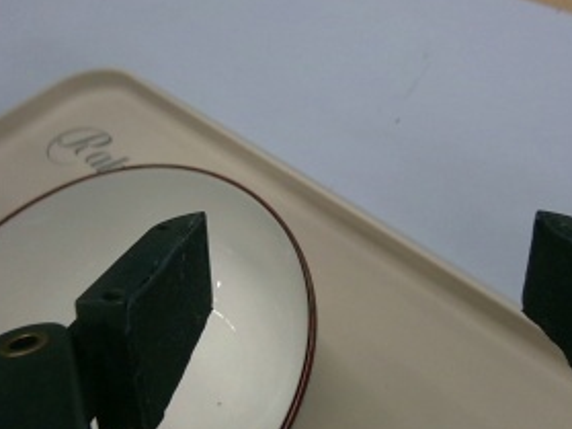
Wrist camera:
how far away is point 199,70 from the camera in this shot
I need it in cm.
=> 29.6 cm.
which of point 154,335 and point 495,278 does the camera see from farther away
=> Point 495,278.
Looking at this photo, what's the depth of point 380,72, in cm?
=> 27.3 cm.
What's the distance from my viewpoint to point 208,62, in cm?
=> 30.1 cm.
Can you tell how far point 158,327 is from the camera, in cm?
=> 7.5 cm.
What depth does the camera see point 357,3 at, in cm?
=> 32.4 cm.
